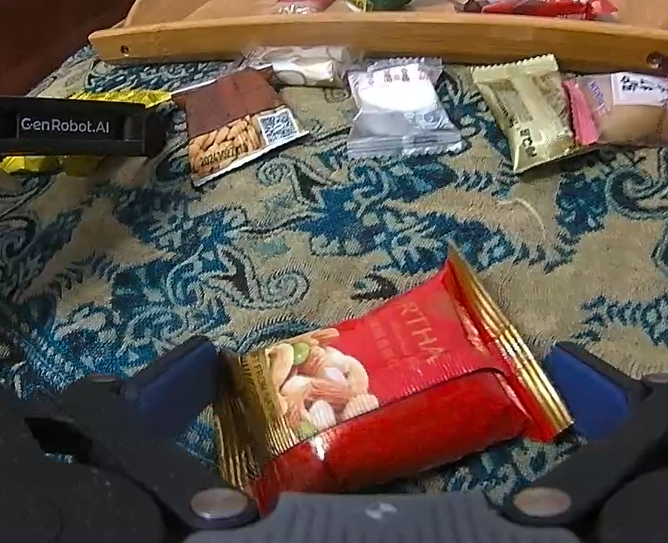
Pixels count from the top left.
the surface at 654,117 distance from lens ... 19 cm
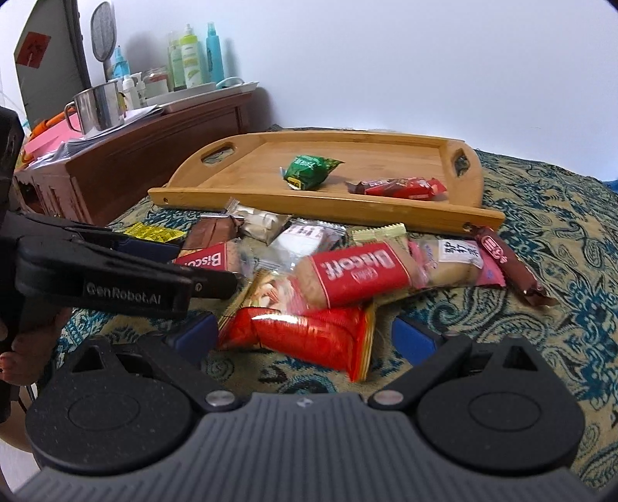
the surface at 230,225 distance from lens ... 23 cm
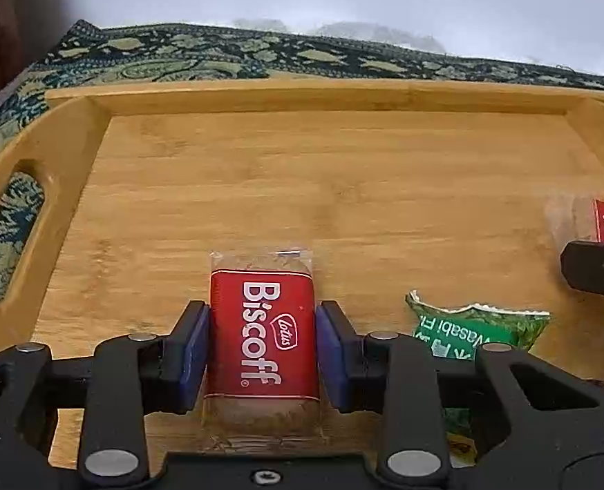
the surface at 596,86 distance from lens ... 40 cm
